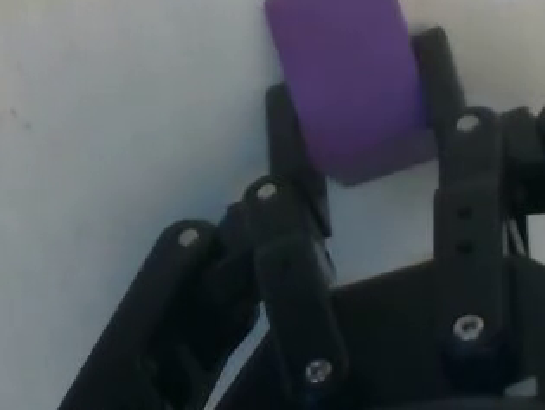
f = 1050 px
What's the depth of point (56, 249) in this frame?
28.4 cm
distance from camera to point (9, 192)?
27.3 cm
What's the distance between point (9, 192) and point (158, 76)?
5.2 cm
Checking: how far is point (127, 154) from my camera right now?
26.9 cm
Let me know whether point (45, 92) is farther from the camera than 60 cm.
no
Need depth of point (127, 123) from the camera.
26.3 cm
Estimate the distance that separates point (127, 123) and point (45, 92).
2.1 cm
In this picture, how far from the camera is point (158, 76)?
25.6 cm
